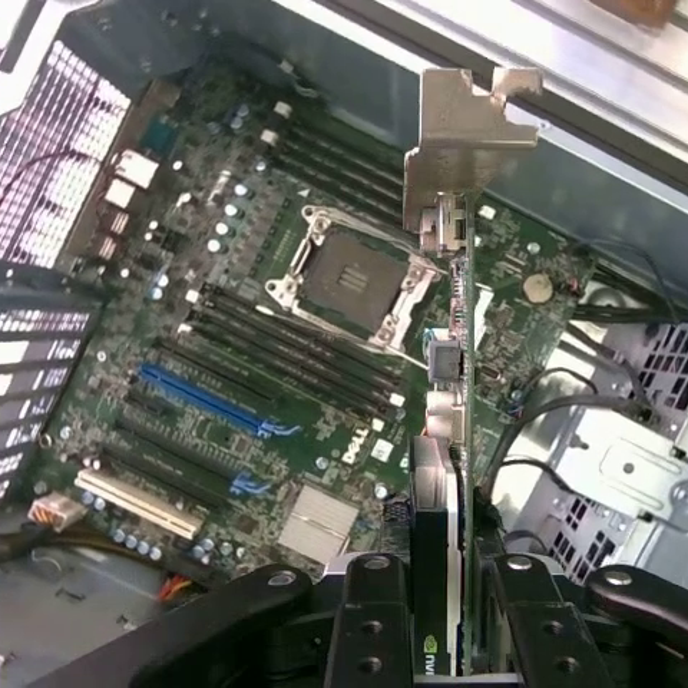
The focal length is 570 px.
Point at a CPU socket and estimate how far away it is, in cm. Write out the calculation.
Pixel: (354, 280)
Edges: (296, 254), (413, 307)
Size in the image = √((413 − 296)² + (307 − 254)²) = 128 px
Actual size ≈ 8.6 cm
Depth = focal length × actual size ÷ size in the image = 570 × 8.6 ÷ 128 = 38.3 cm
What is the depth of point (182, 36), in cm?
30.6
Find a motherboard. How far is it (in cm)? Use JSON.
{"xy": [240, 414], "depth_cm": 37.3}
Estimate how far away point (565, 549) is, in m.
0.37
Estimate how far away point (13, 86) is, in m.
0.24
